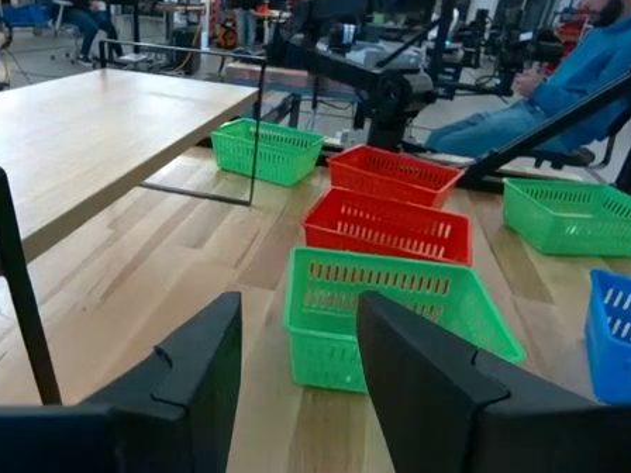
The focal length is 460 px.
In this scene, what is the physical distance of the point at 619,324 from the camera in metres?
0.421

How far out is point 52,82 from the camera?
0.431 meters

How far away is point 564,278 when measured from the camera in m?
0.522

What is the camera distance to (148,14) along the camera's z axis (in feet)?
11.813

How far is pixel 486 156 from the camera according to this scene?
0.722 metres

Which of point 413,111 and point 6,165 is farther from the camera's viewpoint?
point 413,111

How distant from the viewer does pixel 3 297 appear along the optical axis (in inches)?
13.95

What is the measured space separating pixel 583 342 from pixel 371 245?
199 millimetres

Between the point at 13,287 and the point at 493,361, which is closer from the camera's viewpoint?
the point at 493,361

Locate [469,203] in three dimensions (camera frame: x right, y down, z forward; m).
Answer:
(0.221, -0.048, 0.692)

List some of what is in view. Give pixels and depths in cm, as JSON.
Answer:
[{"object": "seated person", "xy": [600, 48], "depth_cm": 177.4}]

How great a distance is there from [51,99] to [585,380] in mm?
496

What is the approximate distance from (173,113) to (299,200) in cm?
26.4

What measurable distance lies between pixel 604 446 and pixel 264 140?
0.700 m

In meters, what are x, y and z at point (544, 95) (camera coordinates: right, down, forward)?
(0.806, -0.504, 1.708)

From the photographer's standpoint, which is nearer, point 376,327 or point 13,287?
point 376,327

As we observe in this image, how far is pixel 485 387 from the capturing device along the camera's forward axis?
65 millimetres

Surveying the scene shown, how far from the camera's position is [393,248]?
0.422 meters
